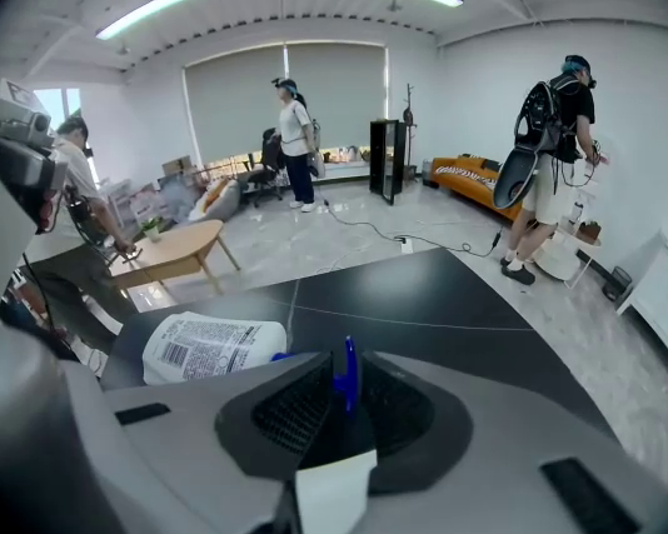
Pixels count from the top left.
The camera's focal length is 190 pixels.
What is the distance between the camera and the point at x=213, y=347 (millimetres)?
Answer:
122 millimeters
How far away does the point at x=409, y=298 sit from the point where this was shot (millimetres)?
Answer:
198 millimeters
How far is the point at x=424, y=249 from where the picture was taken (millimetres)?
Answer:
1529 millimeters
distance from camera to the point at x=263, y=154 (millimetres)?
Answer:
2567 millimeters
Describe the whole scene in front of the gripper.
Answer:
A gripper is at a dark tabletop with a white plastic bottle lying on its side and a blue item between the jaws. Behind it is a bright room with a shiny pale floor, a wooden table, an orange sofa and large covered windows. Three people are standing around the room, and at least two of them wear gear on their heads.
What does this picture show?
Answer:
It shows a wide view from a gripper at a dark table, with three people standing in a bright, white-walled room.
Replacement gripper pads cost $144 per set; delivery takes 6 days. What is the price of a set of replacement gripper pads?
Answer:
$144 per set
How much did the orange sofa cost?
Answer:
The photo can't tell me what the sofa cost.
